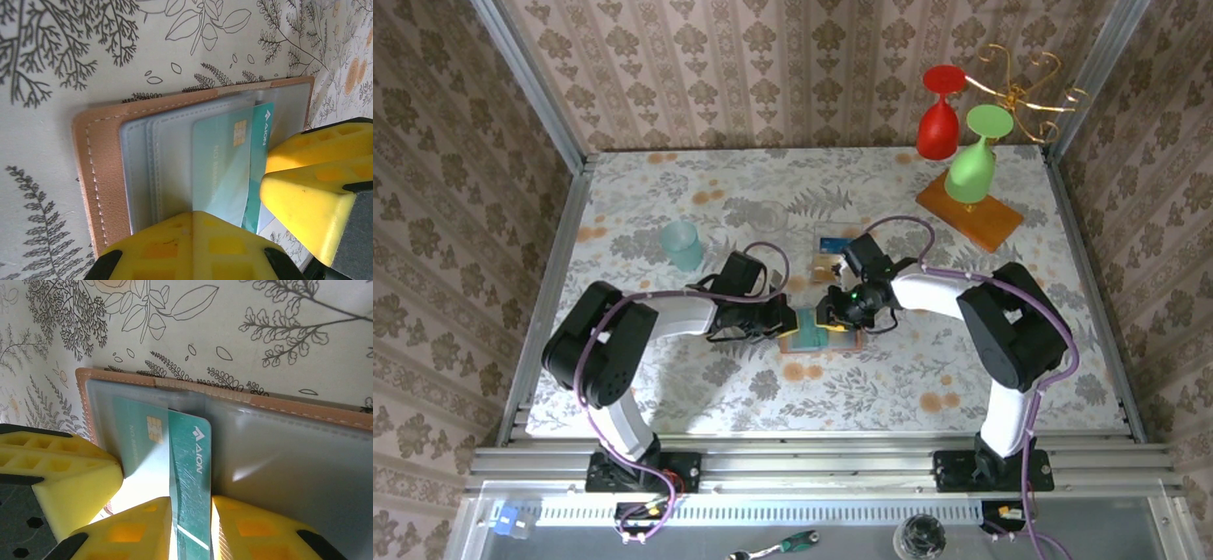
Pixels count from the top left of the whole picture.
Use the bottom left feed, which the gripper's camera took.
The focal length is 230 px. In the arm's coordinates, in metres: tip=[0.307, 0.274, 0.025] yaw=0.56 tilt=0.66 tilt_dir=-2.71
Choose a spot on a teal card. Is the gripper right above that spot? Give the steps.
Teal card: pixel (189, 449)
Going straight down, the gripper lands at: (195, 502)
Offset right in the image ~ -0.002 m
Offset up in the image ~ 0.025 m
Image right, in the arm's axes = (cos(yaw), sin(yaw)) = (cos(0.56), sin(0.56)) = (0.847, 0.531)
Image up, in the arm's axes = (-sin(yaw), cos(yaw)) = (-0.531, 0.847)
Move = offset right * image right + offset up * image up = -0.002 * (0.847, 0.531) + 0.025 * (-0.531, 0.847) = (-0.015, 0.020) m
Goal = tip + move = (0.307, 0.274) + (-0.015, 0.020) = (0.292, 0.294) m
Distance to move = sqrt((-0.015)**2 + 0.020**2) = 0.025 m
Lined up (within 0.02 m)? 0.025 >= 0.02, so no
